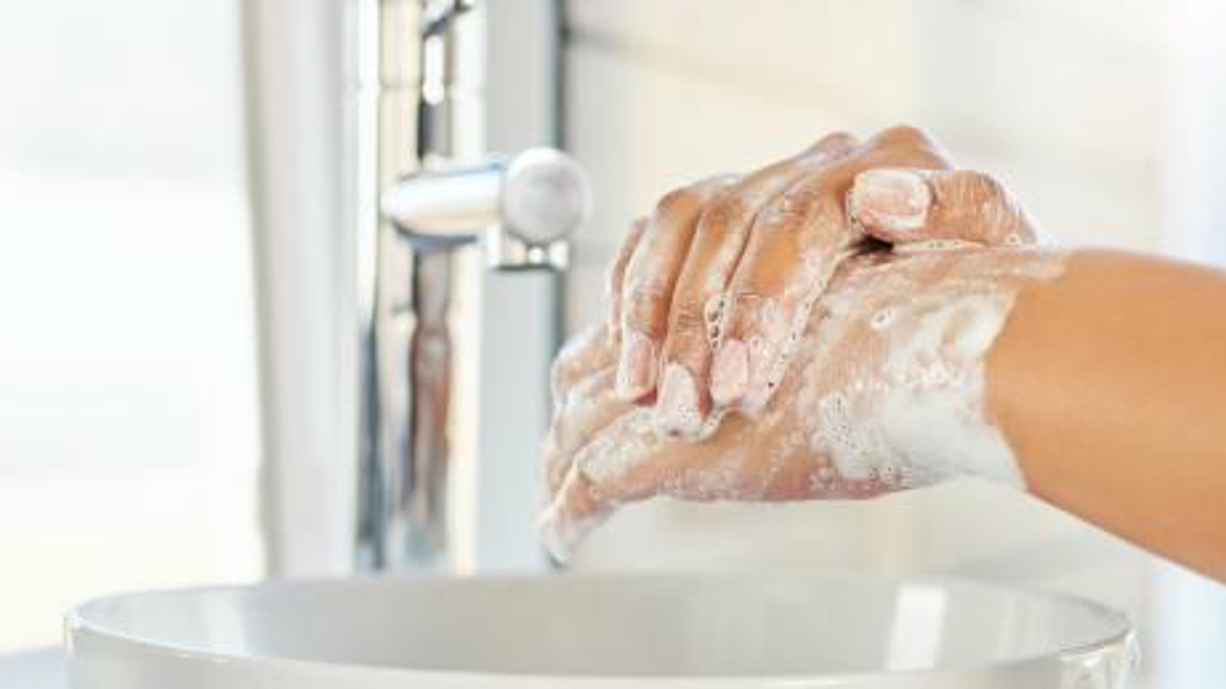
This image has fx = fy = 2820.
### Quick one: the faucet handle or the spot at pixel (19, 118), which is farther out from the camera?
the spot at pixel (19, 118)

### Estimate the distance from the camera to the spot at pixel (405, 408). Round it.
95 centimetres

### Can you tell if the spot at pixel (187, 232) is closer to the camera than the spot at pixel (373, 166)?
no

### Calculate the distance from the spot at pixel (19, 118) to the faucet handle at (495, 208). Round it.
28 centimetres

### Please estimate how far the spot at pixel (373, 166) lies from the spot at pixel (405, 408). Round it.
8 centimetres

